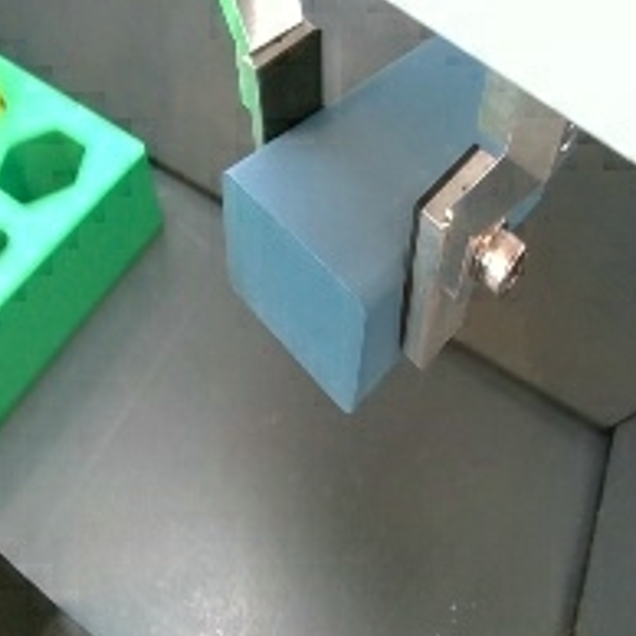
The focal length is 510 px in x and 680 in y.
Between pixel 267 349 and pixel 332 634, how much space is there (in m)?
0.130

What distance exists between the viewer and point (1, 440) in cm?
28.2

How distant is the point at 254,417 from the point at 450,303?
0.194 m

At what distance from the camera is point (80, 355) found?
30.9 cm

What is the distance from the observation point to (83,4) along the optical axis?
39.4 cm

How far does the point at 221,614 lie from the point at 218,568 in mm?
17

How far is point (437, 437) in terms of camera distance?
289mm

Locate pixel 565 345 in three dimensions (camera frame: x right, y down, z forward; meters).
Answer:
(0.142, 0.012, 0.288)

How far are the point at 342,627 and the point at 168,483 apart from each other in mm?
107

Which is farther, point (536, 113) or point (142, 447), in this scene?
point (142, 447)

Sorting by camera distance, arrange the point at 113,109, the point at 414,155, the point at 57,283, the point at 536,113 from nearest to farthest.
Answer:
1. the point at 536,113
2. the point at 414,155
3. the point at 57,283
4. the point at 113,109

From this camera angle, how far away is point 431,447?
0.286 m

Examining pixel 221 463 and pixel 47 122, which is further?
pixel 47 122

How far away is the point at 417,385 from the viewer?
30.4 cm

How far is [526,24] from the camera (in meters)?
0.068

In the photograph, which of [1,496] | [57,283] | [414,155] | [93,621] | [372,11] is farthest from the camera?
[372,11]

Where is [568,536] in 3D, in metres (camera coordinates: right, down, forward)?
(0.134, 0.087, 0.264)

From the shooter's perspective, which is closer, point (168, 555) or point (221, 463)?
point (168, 555)

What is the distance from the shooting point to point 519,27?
0.226ft

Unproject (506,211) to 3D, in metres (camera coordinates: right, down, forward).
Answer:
(0.040, -0.017, 0.107)

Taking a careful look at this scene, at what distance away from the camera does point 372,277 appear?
11.2 cm

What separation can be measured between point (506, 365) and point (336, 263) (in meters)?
0.219
